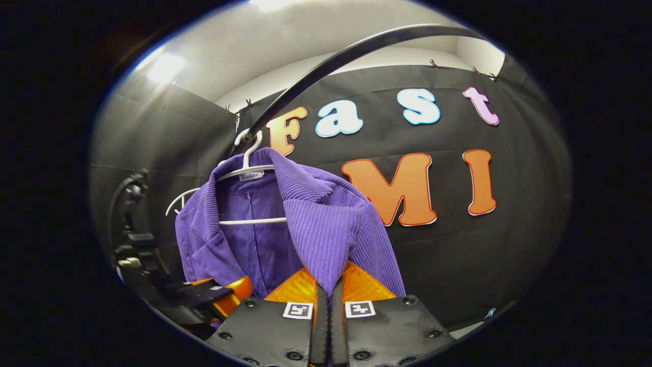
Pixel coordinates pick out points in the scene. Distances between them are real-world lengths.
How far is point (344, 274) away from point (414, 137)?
0.702 m

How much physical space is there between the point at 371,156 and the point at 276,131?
61.3 centimetres

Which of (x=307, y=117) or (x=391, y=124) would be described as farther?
(x=307, y=117)

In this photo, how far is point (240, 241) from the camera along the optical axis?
10.49 inches

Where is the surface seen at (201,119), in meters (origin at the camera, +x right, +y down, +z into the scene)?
(-0.895, -0.551, 0.812)

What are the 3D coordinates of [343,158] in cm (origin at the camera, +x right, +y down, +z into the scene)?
(7.5, -14.7, 72.5)

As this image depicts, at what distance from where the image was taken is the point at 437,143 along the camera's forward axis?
0.563m

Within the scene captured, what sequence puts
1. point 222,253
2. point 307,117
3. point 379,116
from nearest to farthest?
1. point 222,253
2. point 379,116
3. point 307,117

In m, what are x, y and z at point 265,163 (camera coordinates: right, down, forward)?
(-0.110, -0.049, 0.273)

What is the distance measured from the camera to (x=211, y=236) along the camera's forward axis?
21.7cm

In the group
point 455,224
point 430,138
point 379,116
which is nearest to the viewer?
point 455,224

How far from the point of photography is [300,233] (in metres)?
0.124

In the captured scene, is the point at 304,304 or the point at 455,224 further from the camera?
the point at 455,224

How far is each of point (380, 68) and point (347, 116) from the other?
1.743ft

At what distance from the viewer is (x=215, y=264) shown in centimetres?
20.1

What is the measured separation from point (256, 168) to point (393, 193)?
1.697ft

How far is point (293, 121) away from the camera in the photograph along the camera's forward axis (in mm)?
895

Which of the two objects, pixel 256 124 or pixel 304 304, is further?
pixel 256 124

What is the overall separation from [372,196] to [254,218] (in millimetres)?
479

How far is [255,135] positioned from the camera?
28.1 cm

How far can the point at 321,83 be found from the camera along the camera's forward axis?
35.16 inches

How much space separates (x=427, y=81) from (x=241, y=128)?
1325 millimetres

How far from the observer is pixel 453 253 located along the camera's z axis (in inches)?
18.30
